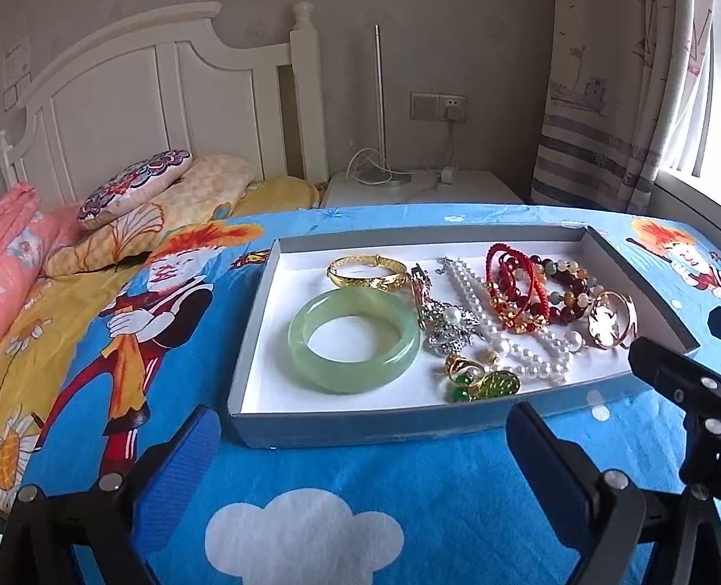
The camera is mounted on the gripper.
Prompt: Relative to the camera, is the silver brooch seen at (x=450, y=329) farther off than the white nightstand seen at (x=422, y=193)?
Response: nope

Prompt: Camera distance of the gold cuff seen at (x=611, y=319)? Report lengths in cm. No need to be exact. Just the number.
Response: 20

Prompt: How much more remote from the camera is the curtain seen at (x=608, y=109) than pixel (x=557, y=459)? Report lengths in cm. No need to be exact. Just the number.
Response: 52

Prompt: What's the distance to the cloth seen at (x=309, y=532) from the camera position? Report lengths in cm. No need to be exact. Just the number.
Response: 12

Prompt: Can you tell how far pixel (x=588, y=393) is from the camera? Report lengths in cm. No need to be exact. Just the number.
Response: 15

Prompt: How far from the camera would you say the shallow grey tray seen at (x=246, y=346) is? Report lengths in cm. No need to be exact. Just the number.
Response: 18

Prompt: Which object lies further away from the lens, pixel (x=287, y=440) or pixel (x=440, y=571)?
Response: pixel (x=287, y=440)

